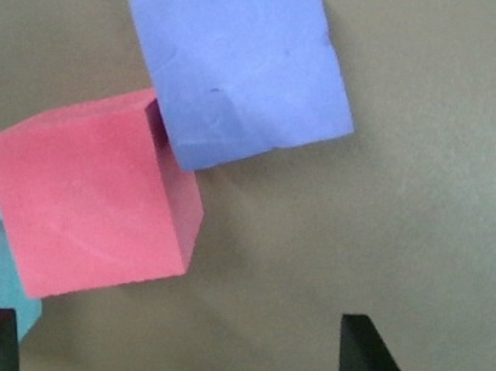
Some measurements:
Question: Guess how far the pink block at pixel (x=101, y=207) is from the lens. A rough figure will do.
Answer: Roughly 19cm

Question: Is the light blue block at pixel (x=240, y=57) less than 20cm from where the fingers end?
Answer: Yep

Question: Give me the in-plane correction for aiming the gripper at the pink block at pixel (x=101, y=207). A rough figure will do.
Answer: 3cm to the left and 4cm up

